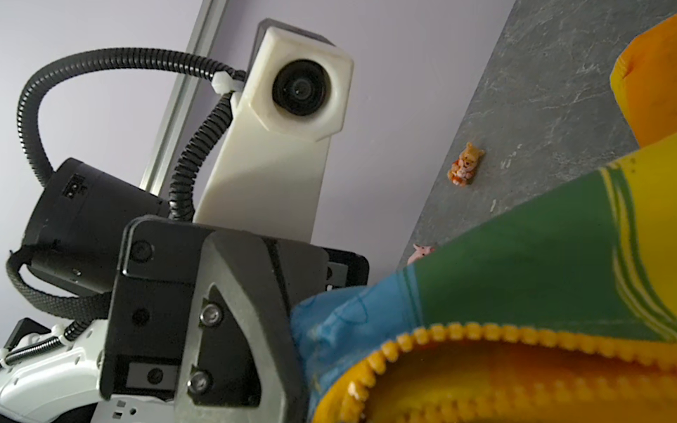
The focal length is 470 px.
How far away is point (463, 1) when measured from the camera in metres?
0.680

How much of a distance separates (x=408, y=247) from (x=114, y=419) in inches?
17.00

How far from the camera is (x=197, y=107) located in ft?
2.143

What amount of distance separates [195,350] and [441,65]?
0.622 meters

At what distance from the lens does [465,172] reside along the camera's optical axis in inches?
23.20

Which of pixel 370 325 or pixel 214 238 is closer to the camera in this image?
pixel 370 325

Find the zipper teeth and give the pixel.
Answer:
(595,390)

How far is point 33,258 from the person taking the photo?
8.64 inches

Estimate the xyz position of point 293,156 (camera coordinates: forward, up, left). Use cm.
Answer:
(17.6, 1.9, 1.7)

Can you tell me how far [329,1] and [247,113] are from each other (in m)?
0.544

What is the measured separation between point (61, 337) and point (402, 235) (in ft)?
1.627

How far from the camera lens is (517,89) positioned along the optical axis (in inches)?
22.55

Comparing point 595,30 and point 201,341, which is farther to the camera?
point 595,30

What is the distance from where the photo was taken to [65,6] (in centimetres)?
60.4

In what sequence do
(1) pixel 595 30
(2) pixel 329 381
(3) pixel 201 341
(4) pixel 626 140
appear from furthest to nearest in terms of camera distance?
(1) pixel 595 30, (4) pixel 626 140, (3) pixel 201 341, (2) pixel 329 381

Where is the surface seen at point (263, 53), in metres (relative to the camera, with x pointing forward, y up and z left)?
(0.154, 0.049, 0.025)

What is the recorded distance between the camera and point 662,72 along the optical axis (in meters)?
0.341

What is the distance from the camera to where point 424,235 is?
66.7 centimetres
